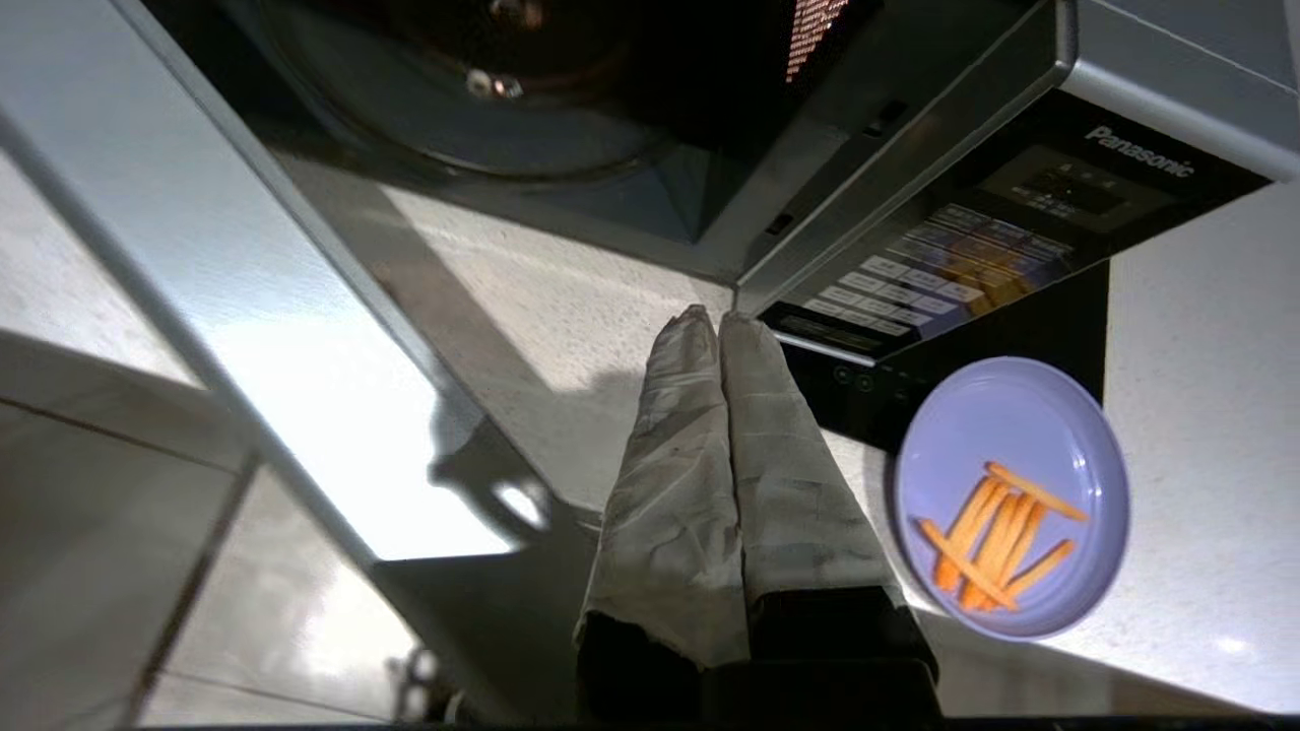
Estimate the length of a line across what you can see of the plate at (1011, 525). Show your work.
Real size ≈ 19.8 cm
Opposite edges: (1011, 357), (1011, 639)
Size in pixels = 639 - 357 = 282 px
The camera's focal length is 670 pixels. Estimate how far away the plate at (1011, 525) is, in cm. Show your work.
Distance from the camera = focal length × real size / size in pixels = 670 × 19.8 / 282 = 47.0 cm
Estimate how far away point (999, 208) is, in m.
0.270
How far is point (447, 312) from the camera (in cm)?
41.1
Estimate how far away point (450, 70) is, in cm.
38.6
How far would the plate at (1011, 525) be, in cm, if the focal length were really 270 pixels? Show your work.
Distance from the camera = focal length × real size / size in pixels = 270 × 19.8 / 282 = 19.0 cm
